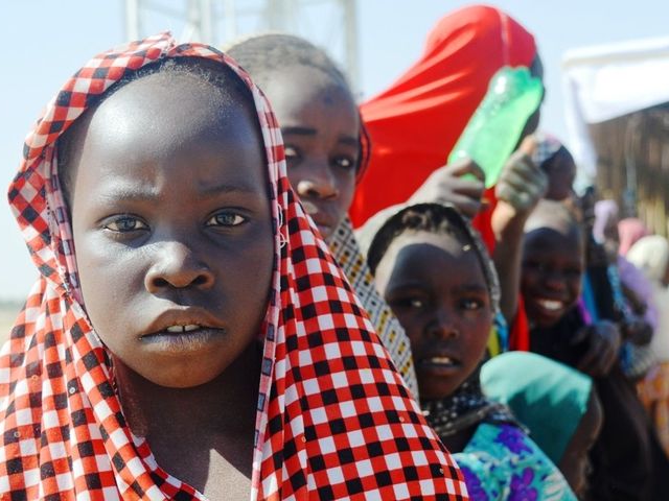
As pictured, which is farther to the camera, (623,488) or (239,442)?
(623,488)

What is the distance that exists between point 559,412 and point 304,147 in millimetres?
1121

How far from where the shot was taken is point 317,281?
1.48 meters

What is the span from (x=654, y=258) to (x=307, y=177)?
18.6 ft

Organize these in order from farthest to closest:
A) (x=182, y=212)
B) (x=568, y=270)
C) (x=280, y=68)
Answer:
(x=568, y=270)
(x=280, y=68)
(x=182, y=212)

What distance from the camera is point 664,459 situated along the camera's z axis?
3780 mm

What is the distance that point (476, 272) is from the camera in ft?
7.56

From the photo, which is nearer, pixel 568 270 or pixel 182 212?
pixel 182 212

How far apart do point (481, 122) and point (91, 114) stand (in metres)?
1.63

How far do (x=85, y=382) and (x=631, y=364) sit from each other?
3.56 m

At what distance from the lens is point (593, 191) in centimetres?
385

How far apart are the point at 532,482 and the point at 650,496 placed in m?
1.89

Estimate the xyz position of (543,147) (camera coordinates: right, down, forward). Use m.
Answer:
(0.64, -0.32, 2.81)

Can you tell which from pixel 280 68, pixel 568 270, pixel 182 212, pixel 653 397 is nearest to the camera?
pixel 182 212

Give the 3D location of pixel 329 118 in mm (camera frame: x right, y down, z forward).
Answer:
(-11, -312, 2145)

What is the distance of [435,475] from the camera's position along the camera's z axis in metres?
1.47

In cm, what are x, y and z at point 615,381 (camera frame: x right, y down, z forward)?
(110, 52, 360)

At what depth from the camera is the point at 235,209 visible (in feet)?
4.31

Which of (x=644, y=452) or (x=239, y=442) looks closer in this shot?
(x=239, y=442)

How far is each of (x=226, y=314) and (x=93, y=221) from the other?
24 cm

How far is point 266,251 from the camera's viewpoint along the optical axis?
4.38 feet

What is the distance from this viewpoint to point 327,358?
1.45 meters

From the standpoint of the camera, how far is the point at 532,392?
8.65 feet
